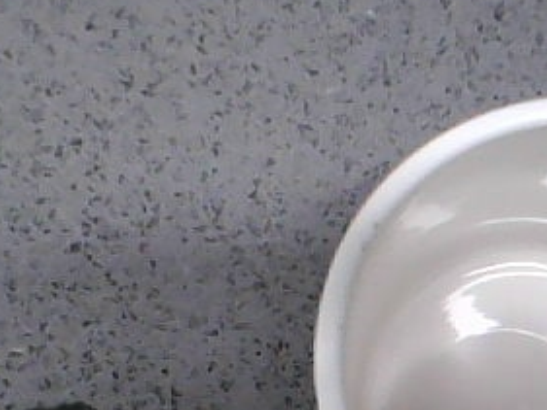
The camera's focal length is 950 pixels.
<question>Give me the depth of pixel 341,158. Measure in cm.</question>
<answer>25.7 cm</answer>
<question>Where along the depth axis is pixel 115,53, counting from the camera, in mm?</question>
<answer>273 mm</answer>
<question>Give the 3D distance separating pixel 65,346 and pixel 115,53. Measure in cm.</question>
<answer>8.2 cm</answer>
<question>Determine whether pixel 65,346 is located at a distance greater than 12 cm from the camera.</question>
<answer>yes</answer>
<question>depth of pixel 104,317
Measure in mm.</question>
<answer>250 mm</answer>
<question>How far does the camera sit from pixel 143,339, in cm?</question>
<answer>24.7 cm</answer>
